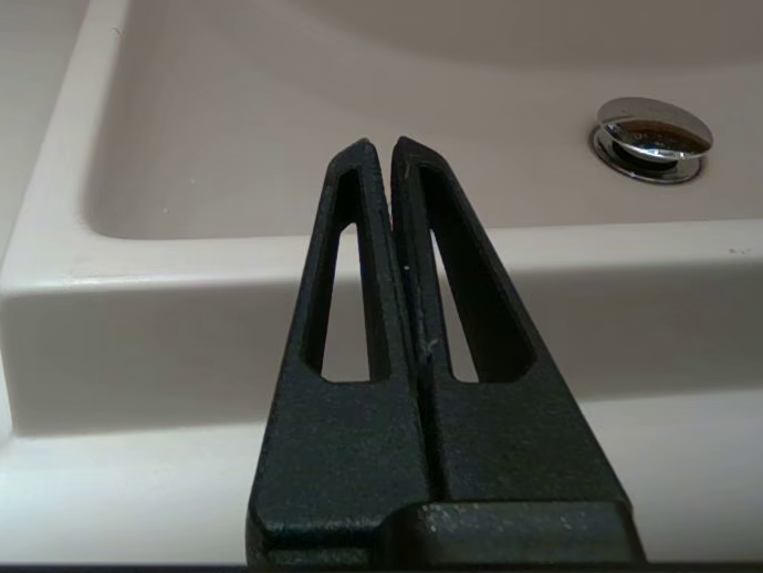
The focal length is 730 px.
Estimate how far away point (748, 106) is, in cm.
45.4
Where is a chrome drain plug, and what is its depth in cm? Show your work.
Position in the image: (651, 138)
Edges: (597, 122), (705, 159)
Size in pixels = sqrt((705 - 597)^2 + (159 - 122)^2) = 114 px
Actual size ≈ 6.1 cm
Distance = focal length * actual size / size in pixels = 730 * 6.1 / 114 = 39.1 cm
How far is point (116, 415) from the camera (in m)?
0.185
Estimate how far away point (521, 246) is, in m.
0.173
